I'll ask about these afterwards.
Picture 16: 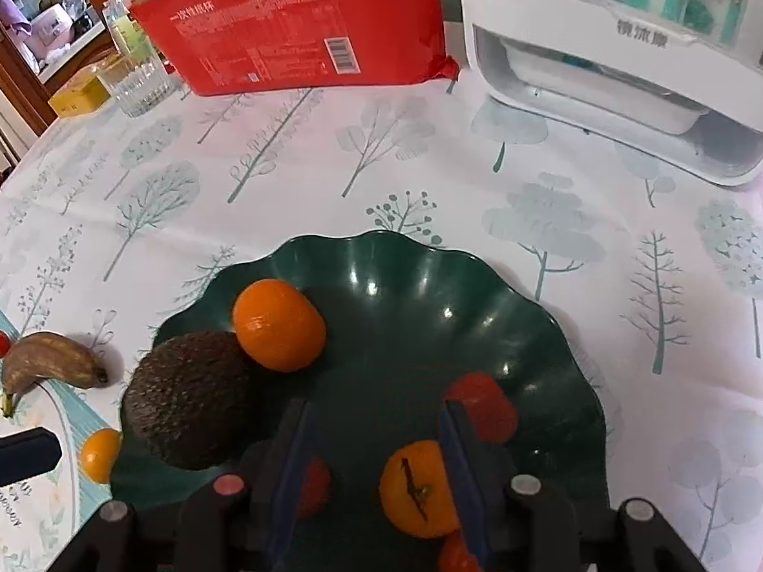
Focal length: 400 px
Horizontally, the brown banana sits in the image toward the left.
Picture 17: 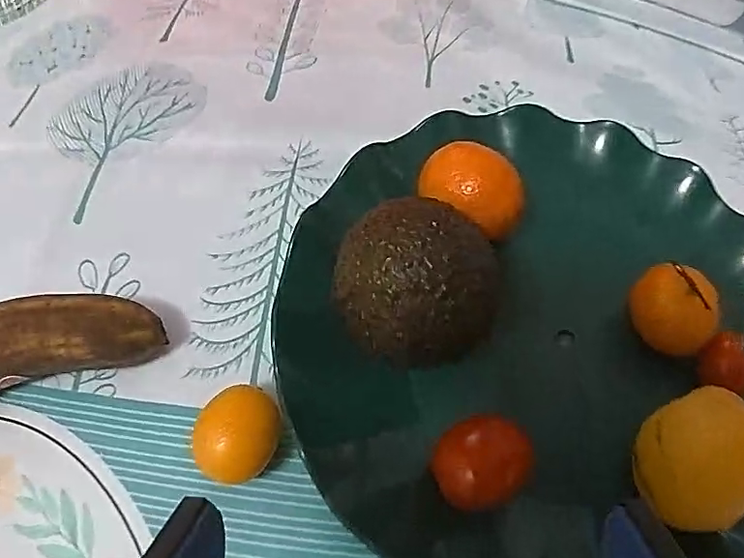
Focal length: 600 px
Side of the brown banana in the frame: left.
